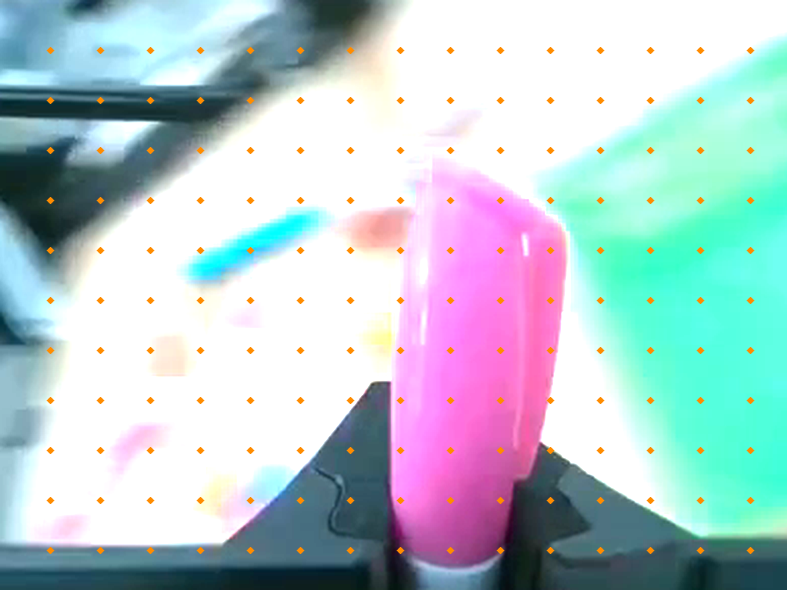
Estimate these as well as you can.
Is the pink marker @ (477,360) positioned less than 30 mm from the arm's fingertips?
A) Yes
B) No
B
